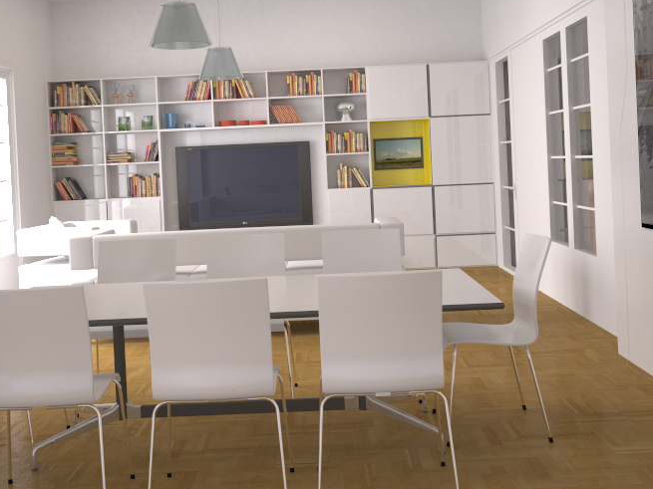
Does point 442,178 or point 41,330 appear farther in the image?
point 442,178

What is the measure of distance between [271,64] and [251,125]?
35.4 inches

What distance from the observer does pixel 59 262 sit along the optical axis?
8.49 m

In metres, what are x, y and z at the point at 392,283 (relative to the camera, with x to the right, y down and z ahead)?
(0.25, 0.14, 3.33)

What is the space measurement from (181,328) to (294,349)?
10.3ft

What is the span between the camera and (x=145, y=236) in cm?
688

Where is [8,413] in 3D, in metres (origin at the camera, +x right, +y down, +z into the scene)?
(-1.38, 0.73, 3.89)

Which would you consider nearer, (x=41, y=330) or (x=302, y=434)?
(x=41, y=330)

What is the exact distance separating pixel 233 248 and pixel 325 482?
1939 millimetres

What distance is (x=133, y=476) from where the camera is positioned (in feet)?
13.0

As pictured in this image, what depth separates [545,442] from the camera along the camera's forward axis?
4213 millimetres

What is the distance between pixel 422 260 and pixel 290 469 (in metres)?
6.96

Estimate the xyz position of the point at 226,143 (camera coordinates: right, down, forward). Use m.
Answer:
(-1.24, -1.25, 10.90)

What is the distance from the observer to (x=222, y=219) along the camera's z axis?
35.8 ft

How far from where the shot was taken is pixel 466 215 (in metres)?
10.7

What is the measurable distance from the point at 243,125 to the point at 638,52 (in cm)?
616

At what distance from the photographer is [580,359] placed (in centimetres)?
583

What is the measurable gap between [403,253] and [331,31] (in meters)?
4.83

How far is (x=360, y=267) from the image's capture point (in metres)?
5.36

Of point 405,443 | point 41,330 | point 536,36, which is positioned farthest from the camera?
point 536,36

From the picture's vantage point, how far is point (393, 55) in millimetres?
10896

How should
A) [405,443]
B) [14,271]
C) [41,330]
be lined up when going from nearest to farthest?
[41,330]
[405,443]
[14,271]
